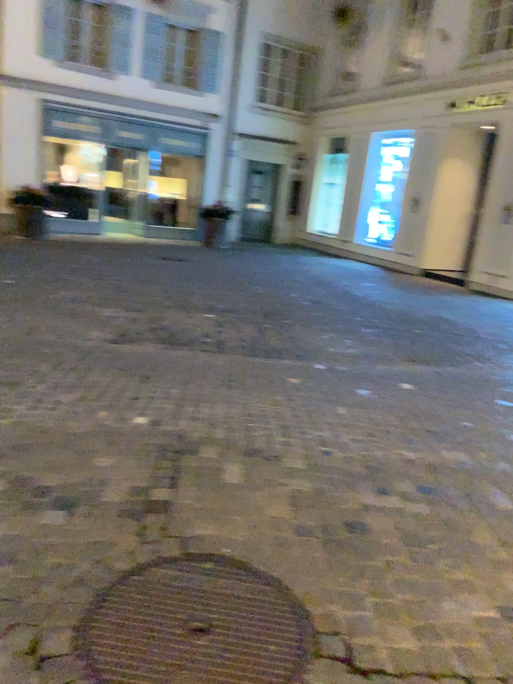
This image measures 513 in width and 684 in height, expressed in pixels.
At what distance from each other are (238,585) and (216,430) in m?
1.25

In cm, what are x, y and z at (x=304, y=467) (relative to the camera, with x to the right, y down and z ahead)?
(25, 67, 284)

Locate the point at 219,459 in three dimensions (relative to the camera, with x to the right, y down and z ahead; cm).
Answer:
(-18, 63, 284)

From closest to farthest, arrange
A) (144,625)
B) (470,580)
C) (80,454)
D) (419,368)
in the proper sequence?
(144,625), (470,580), (80,454), (419,368)

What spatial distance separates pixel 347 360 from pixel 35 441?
2.79 meters

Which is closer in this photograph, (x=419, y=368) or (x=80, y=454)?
(x=80, y=454)

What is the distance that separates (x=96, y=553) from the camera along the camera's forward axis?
207 centimetres

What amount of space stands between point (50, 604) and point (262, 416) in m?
1.79

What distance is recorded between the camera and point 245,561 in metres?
2.11

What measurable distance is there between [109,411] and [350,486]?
1.44m

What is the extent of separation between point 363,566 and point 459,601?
348 mm

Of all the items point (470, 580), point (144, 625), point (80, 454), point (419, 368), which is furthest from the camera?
point (419, 368)

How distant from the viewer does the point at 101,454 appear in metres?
2.77

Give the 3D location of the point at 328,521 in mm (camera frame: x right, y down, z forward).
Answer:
(310, 790, 2406)

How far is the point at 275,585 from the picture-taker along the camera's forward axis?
200cm

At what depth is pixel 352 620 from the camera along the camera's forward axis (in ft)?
6.12

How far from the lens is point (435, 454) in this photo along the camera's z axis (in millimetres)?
3146

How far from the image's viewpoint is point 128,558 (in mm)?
2066

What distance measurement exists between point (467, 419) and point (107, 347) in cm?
274

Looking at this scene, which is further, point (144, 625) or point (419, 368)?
point (419, 368)

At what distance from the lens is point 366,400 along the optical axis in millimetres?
3875

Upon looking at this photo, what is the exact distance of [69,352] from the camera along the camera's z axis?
4293 mm
